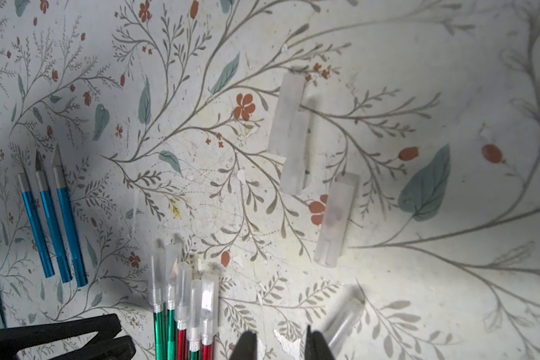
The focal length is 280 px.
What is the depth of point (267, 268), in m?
0.173
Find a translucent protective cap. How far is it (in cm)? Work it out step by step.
Position in the image: (210, 301)
Edges: (208, 344), (211, 273)
Span in pixels = sqrt((211 - 208)^2 + (344 - 273)^2) = 71 px
True span ≈ 5.1 cm
Distance from the camera = focal length * true span / span in pixels = 280 * 5.1 / 71 = 20.1 cm
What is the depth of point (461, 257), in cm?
12.2
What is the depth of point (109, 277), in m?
0.261
